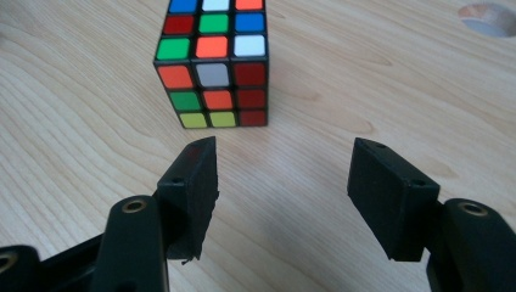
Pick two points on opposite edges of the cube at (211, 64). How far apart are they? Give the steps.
Real size ≈ 5.5 cm
Edge pixels: (153, 64), (268, 64)
Apparent size = 268 - 153 = 115 px
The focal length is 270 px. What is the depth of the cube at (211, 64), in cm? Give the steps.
Depth = focal length · real size / apparent size = 270 · 5.5 / 115 = 12.9 cm
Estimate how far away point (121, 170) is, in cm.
15.8
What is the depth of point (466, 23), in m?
0.22
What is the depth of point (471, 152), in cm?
15.8
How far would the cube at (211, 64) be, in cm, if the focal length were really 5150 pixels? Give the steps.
Depth = focal length · real size / apparent size = 5150 · 5.5 / 115 = 246.3 cm
